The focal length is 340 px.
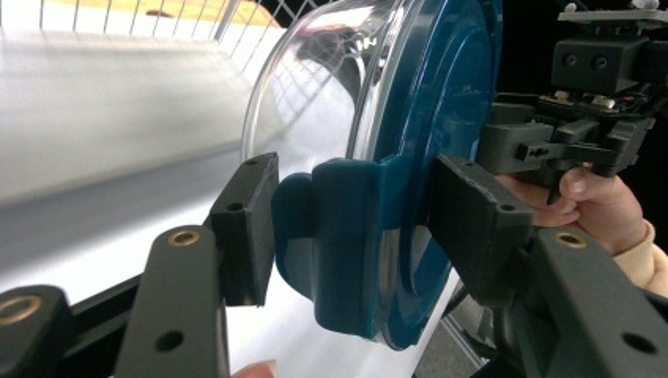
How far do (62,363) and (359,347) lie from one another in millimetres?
304

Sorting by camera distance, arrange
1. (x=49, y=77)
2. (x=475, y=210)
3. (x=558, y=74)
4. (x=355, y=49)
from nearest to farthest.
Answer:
(x=475, y=210), (x=355, y=49), (x=558, y=74), (x=49, y=77)

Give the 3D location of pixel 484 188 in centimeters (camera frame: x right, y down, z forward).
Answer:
(3.8, 0.0, 8.5)

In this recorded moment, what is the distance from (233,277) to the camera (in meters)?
0.080

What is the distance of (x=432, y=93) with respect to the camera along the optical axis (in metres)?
0.100

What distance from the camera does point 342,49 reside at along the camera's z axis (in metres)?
0.114

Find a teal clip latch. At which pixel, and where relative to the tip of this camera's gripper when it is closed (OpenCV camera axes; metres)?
(339,237), offset (-0.008, 0.011, -0.018)

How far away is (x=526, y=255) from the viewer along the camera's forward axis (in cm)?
7.5

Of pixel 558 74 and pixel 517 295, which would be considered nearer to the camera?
pixel 517 295

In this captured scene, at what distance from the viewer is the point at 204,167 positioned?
334mm

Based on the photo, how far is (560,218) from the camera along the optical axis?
0.803 feet

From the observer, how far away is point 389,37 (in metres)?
0.097

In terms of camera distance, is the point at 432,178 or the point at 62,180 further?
the point at 62,180

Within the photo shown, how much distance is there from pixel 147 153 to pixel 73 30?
0.160m

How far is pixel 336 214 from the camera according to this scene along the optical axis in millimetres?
92

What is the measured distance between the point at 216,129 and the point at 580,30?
0.323 metres

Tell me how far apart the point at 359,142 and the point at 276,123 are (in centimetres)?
4.8

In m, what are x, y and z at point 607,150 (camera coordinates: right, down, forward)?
(0.141, -0.020, 0.175)
